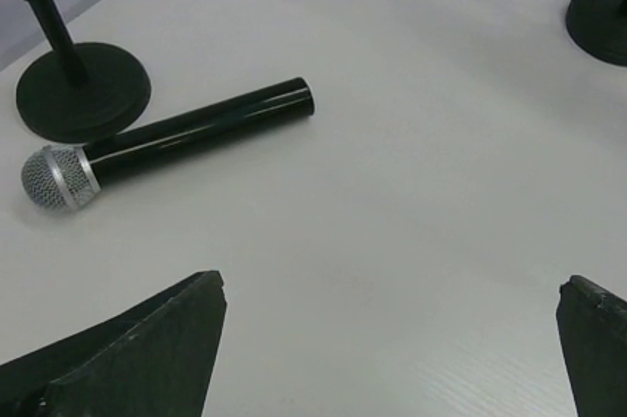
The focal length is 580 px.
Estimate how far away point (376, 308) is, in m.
0.43
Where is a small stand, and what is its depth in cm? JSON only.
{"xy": [620, 19], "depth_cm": 60.6}
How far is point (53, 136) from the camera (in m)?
0.48
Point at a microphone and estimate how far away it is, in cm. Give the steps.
Pixel: (61, 178)
Opposite edges: (23, 188), (314, 109)
Size in pixels = sqrt((314 - 23)^2 + (188 - 109)^2) = 302 px
Physical size: about 23.1 cm
Depth = focal length * physical size / size in pixels = 580 * 23.1 / 302 = 44.4 cm
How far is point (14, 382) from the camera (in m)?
0.08
